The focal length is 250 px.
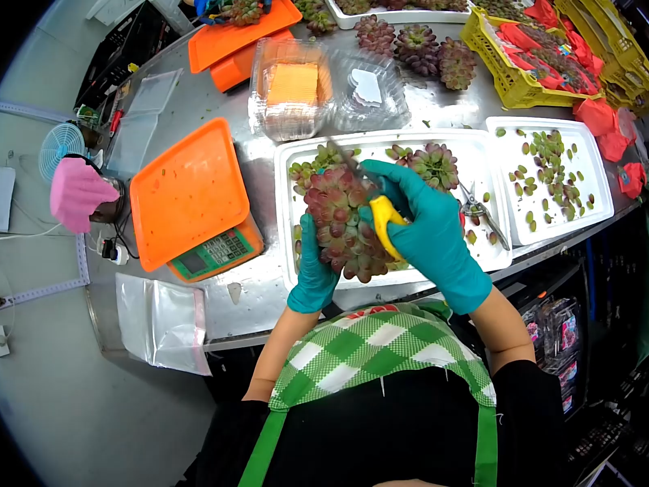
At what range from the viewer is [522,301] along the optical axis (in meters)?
0.46

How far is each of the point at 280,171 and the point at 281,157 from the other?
0.097 ft

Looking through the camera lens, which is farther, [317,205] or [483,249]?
[483,249]

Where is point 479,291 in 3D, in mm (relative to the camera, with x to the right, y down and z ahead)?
(145, 45, 199)

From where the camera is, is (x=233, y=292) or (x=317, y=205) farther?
(x=233, y=292)

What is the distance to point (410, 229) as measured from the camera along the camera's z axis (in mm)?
196

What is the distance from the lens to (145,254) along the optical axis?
44.9cm

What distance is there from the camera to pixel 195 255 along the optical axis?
1.567ft

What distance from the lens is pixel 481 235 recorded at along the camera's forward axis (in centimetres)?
45.3

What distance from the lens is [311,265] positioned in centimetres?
29.5

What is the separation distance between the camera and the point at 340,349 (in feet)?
0.71

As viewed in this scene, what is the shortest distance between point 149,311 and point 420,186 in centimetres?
71.0

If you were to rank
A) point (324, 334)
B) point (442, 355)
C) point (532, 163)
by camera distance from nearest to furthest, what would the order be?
point (442, 355)
point (324, 334)
point (532, 163)

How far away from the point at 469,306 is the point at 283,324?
0.785 feet

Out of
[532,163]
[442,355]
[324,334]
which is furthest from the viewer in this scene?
[532,163]

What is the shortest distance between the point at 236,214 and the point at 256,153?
201 millimetres

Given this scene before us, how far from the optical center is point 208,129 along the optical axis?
0.43 metres

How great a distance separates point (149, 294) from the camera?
550 mm

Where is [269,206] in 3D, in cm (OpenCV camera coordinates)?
(-12.1, -8.2, 53.5)

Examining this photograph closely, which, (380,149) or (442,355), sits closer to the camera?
(442,355)

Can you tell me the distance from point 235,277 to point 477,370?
1.654 ft

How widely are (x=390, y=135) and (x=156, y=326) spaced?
0.75 metres

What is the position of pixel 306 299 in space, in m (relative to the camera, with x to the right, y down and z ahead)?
(-0.024, 0.073, 0.322)
